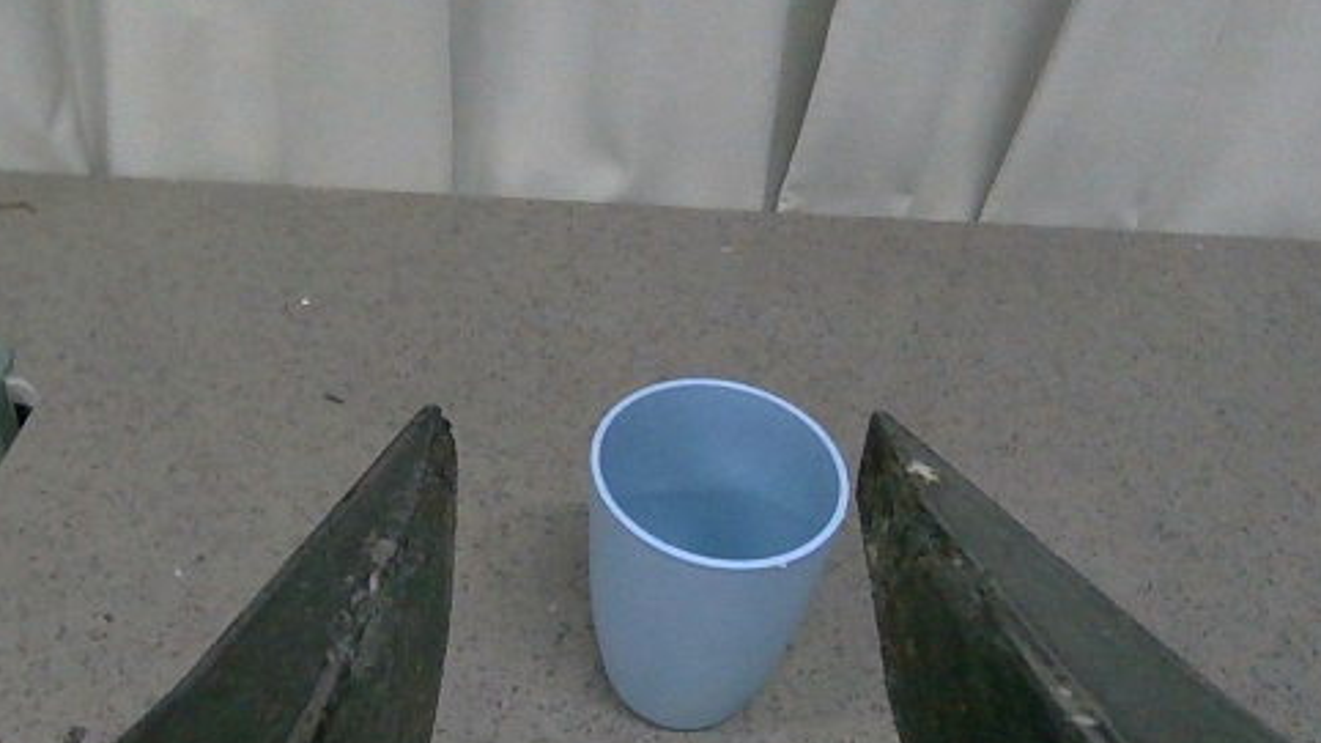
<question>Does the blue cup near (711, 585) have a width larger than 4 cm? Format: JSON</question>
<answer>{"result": true}</answer>
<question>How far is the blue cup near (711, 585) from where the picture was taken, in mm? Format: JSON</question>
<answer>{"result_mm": 309}</answer>
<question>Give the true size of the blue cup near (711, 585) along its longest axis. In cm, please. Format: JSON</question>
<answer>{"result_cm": 12}</answer>
